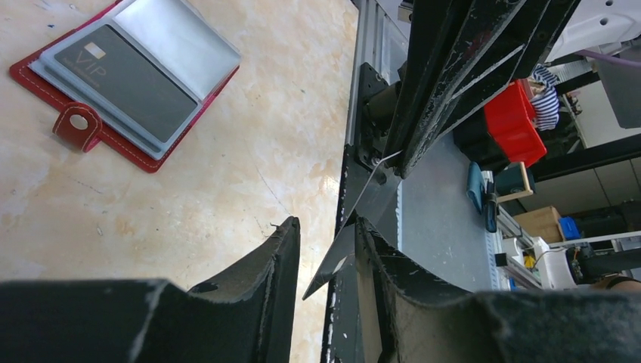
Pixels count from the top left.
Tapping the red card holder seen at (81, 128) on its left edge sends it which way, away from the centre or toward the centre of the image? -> Toward the centre
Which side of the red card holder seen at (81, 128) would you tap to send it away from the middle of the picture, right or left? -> Right
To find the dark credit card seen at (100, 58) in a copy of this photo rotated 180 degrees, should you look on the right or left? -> Right
